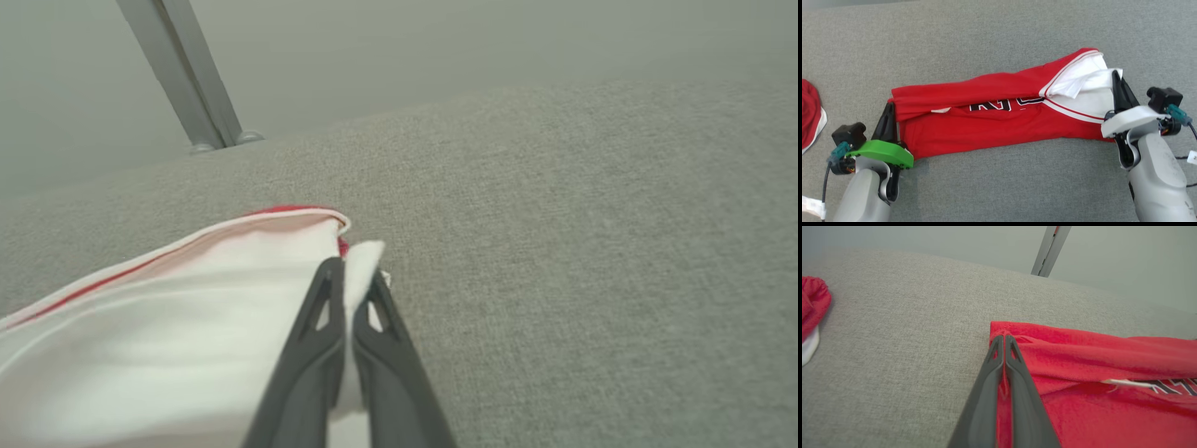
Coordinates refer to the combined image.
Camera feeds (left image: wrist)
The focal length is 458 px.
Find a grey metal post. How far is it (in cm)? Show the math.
Position in the image: (156, 24)
Opposite edges: (134, 34), (192, 7)
Apparent size = √((192 - 134)² + (34 - 7)²) = 64 px
Real size ≈ 7.7 cm
Depth = focal length · real size / apparent size = 458 · 7.7 / 64 = 55.1 cm
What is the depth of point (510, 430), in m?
0.13
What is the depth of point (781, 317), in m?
0.13
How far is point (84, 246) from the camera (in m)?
0.25
